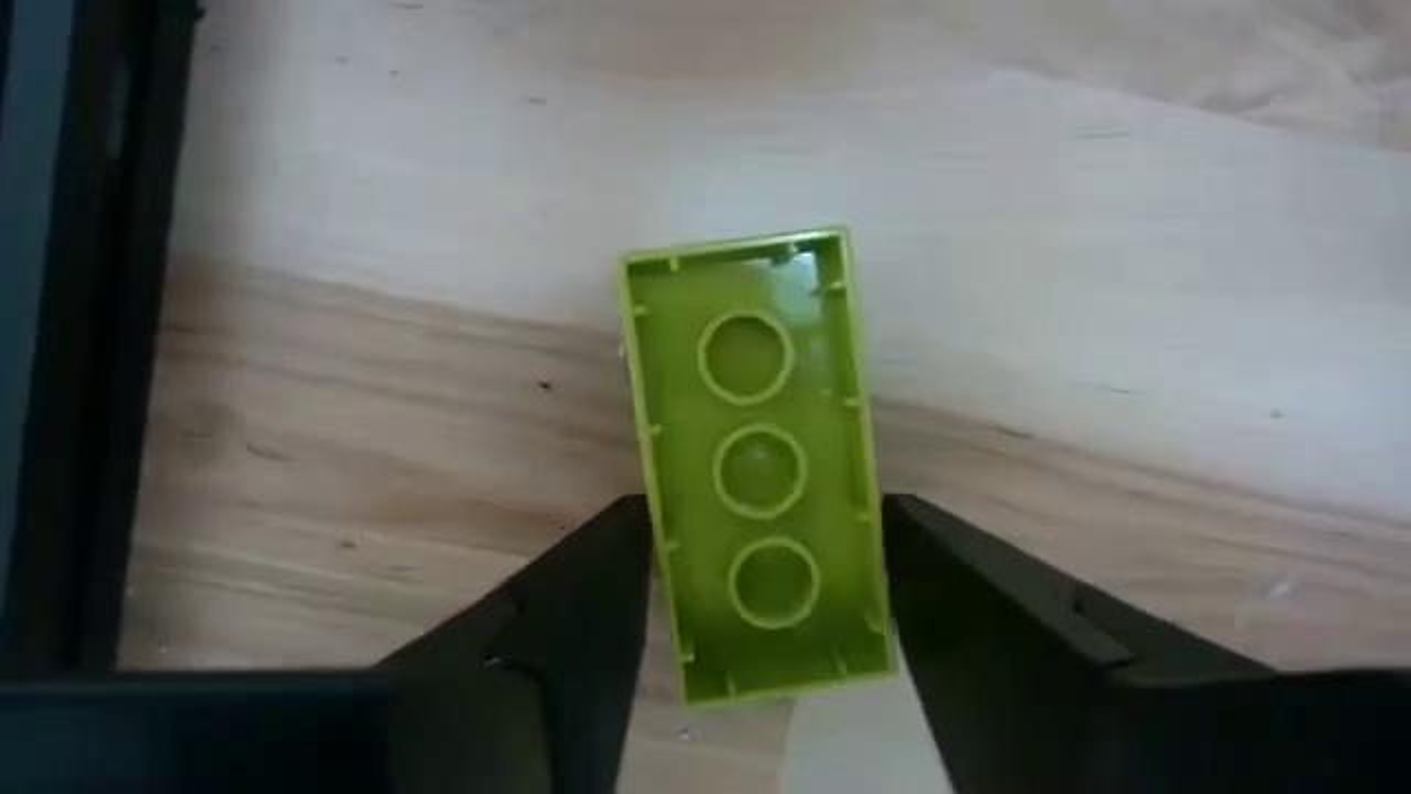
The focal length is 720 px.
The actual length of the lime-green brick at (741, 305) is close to 6cm.
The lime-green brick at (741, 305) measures 3cm across.
